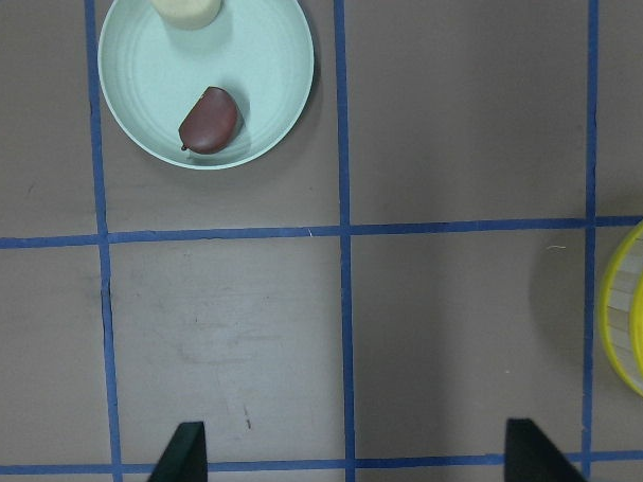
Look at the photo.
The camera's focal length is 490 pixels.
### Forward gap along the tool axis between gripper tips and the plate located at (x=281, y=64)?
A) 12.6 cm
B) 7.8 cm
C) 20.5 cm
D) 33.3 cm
D

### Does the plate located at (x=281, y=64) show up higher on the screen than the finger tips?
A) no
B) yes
B

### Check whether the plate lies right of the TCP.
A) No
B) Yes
A

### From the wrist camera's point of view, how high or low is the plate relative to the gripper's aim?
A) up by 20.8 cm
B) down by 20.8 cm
A

